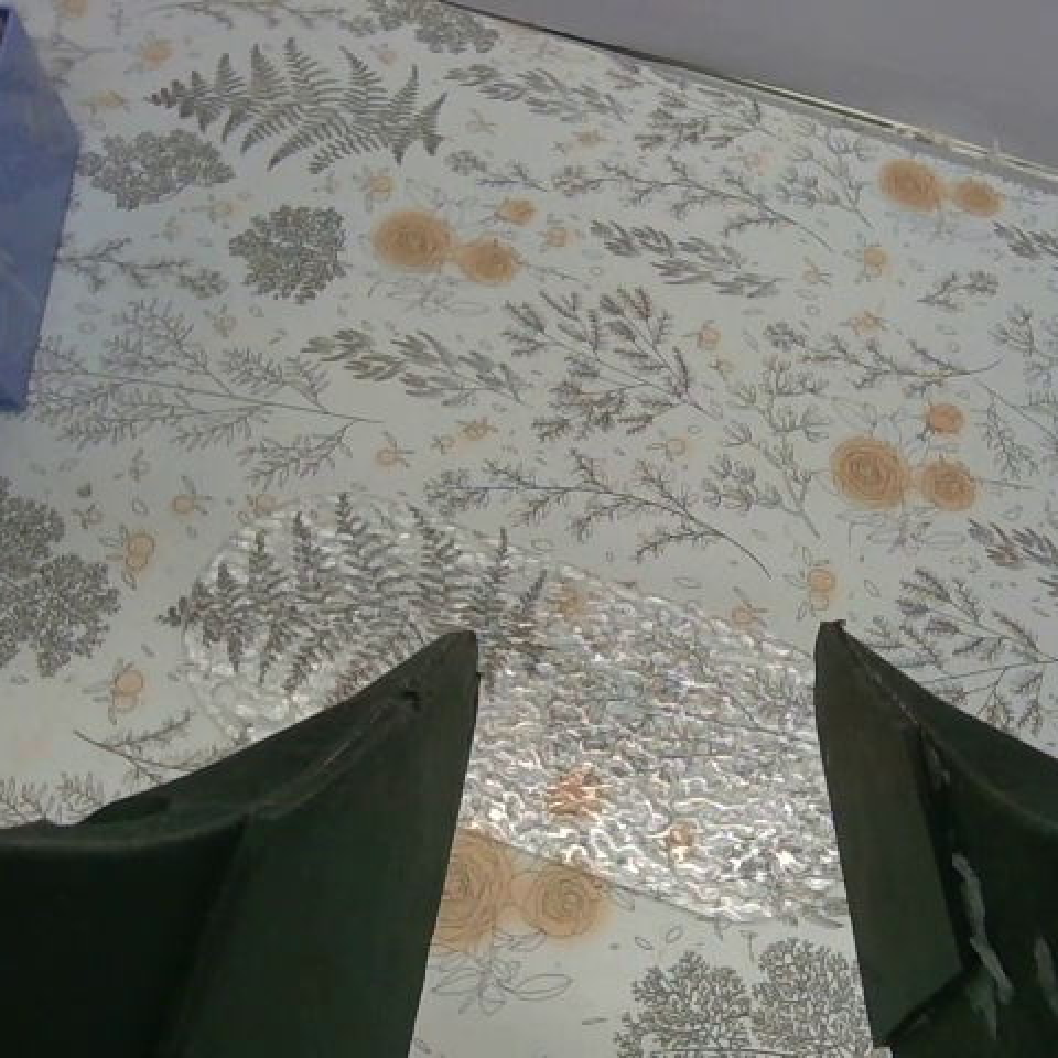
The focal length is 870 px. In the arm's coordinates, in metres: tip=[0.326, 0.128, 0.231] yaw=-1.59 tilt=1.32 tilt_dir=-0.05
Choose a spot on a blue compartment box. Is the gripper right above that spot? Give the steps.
Blue compartment box: pixel (14, 142)
Spot straight below the gripper: (583, 820)
Offset right in the picture ~ -0.266 m
Offset up in the picture ~ 0.272 m
Picture right, in the arm's axes = (cos(yaw), sin(yaw)) = (cos(-1.59), sin(-1.59)) = (-0.019, -1.000)
Picture up, in the arm's axes = (-sin(yaw), cos(yaw)) = (1.000, -0.019)
Move = offset right * picture right + offset up * picture up = -0.266 * (-0.019, -1.000) + 0.272 * (1.000, -0.019) = (0.277, 0.261) m
Target = tip + move = (0.326, 0.128) + (0.277, 0.261) = (0.603, 0.389) m
Distance to move = sqrt(0.277**2 + 0.261**2) = 0.381 m
Lined up (within 0.02 m)? 0.381 >= 0.02, so no
